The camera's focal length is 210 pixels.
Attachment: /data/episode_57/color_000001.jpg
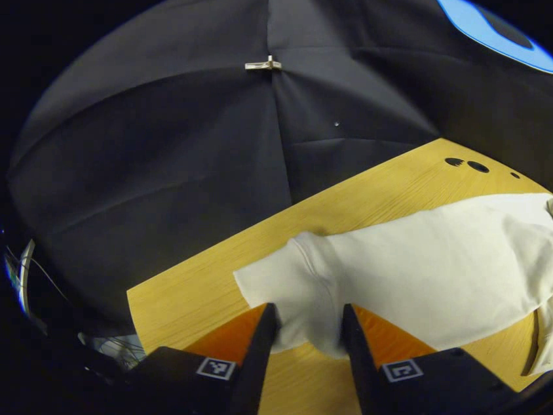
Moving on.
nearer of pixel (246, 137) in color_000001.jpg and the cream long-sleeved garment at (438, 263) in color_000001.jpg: cream long-sleeved garment at (438, 263) in color_000001.jpg
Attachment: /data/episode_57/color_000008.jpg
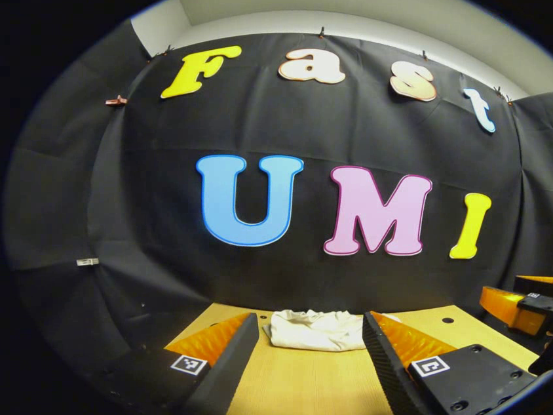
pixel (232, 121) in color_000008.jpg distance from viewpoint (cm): 64.7
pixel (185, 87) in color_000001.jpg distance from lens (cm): 40.5
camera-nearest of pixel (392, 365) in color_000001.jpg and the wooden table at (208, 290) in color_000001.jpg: pixel (392, 365) in color_000001.jpg
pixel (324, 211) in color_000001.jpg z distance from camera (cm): 24.6
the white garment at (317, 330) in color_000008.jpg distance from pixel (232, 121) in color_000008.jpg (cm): 82.9
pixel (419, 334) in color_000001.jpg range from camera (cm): 10.2
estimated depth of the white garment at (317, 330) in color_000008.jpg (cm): 56.1
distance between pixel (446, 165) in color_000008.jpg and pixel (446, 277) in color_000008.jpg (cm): 48.3
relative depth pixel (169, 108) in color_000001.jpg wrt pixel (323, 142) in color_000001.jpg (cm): -13.2
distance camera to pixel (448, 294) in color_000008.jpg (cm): 56.7
